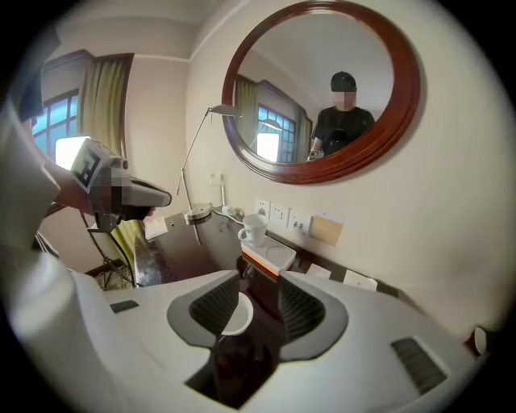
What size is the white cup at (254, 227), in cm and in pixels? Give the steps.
Actual size ≈ 10.0 cm
Edges: (249, 241), (259, 215)
Size in the image = √((259 − 249)² + (241 − 215)²) = 28 px
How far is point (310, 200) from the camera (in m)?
0.403
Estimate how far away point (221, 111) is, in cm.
32.1
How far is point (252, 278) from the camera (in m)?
0.343
